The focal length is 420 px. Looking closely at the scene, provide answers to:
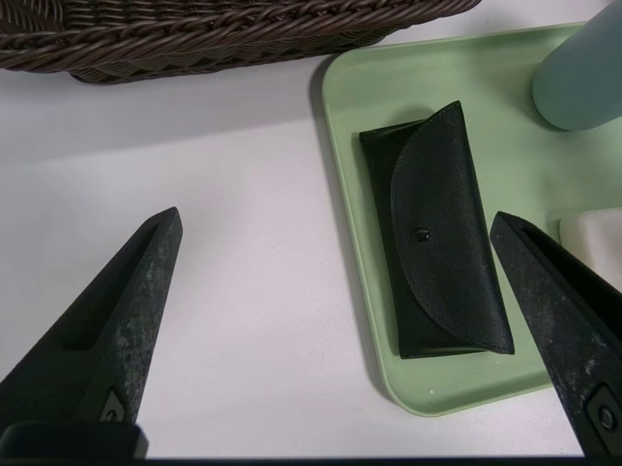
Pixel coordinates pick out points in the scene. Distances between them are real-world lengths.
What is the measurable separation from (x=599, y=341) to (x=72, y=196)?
0.302 metres

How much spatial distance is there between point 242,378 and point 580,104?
0.997 ft

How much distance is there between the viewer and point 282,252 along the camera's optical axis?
0.295 m

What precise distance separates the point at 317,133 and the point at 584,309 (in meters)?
0.250

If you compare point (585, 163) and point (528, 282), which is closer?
point (528, 282)

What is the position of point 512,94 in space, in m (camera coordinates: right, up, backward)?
(0.161, 0.111, -0.338)

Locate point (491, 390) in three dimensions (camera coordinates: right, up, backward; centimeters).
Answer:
(12.8, -11.2, -29.7)

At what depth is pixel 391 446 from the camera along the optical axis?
0.935 feet

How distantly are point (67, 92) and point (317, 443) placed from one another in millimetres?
301

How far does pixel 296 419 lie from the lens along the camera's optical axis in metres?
0.280

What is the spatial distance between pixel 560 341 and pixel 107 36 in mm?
222

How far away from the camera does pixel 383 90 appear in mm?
322

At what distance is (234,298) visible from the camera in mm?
286

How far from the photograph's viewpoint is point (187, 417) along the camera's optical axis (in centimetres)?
27.1

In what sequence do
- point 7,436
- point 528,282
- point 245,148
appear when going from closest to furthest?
point 7,436, point 528,282, point 245,148

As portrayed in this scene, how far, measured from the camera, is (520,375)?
0.303 m

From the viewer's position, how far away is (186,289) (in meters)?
0.283

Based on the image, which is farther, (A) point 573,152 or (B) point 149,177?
(A) point 573,152

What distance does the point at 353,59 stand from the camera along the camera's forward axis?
316mm

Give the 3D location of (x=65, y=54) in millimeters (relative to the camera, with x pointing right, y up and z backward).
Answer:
(-117, 85, -195)

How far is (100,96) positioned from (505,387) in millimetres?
357

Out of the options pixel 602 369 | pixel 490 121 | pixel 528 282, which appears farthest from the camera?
pixel 490 121

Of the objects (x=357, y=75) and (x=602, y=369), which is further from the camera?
(x=357, y=75)
